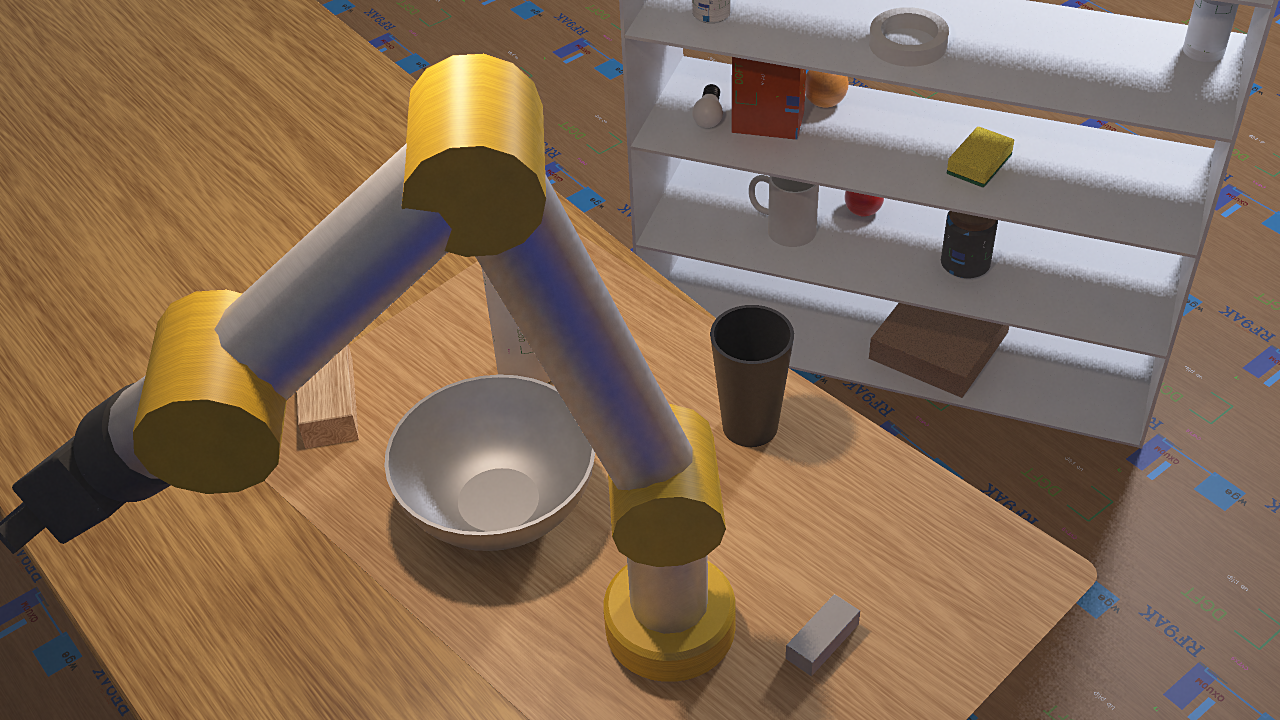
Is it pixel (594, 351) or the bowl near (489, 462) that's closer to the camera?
pixel (594, 351)
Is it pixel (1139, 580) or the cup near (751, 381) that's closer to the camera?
the cup near (751, 381)
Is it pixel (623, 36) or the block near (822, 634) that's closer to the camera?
the block near (822, 634)
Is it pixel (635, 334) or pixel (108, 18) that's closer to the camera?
pixel (635, 334)
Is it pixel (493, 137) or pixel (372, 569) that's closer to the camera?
pixel (493, 137)
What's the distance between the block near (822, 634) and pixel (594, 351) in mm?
337 mm
